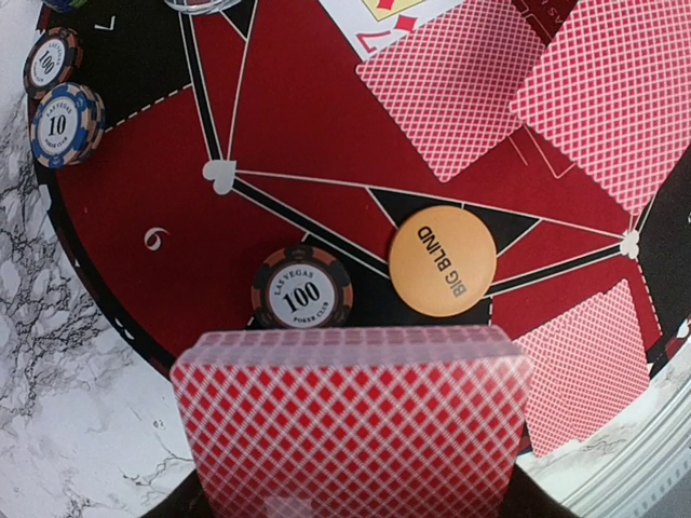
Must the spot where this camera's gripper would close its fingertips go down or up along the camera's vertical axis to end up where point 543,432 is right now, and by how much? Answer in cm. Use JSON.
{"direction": "down", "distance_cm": 4.3}

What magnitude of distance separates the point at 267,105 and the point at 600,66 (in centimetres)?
12.9

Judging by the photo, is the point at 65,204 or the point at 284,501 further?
the point at 65,204

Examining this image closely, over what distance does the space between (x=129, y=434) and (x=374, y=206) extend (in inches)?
7.51

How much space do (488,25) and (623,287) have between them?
0.152m

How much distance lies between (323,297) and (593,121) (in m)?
0.116

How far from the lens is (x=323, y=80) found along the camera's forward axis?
0.141m

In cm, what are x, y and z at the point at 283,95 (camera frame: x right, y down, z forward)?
(-2.9, -7.2, 14.1)

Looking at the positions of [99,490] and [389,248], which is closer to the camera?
[389,248]

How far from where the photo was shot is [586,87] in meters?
0.089

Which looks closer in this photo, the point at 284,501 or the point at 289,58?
the point at 284,501

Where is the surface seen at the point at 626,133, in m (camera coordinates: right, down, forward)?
(0.089, -0.043, 0.090)

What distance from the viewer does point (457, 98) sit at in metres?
0.143

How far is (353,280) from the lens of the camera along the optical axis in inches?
6.18

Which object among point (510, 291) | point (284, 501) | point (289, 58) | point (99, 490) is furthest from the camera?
point (99, 490)

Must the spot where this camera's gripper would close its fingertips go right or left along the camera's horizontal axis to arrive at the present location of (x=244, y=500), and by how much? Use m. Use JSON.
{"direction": "left", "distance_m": 0.023}

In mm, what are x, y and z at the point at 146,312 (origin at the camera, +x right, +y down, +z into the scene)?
(-100, 22, 158)

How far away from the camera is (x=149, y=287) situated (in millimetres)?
155

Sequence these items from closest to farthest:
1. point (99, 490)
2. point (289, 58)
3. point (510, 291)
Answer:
point (289, 58), point (510, 291), point (99, 490)

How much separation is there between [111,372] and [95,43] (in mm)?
177

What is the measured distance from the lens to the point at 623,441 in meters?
0.187

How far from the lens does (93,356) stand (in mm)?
164

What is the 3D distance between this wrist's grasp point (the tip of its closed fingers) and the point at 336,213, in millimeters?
96

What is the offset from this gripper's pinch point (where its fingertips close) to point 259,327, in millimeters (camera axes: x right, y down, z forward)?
(-43, -26, 67)

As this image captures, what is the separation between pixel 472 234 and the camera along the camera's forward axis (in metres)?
0.151

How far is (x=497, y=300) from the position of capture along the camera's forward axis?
0.527 feet

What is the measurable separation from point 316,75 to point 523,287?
13.4cm
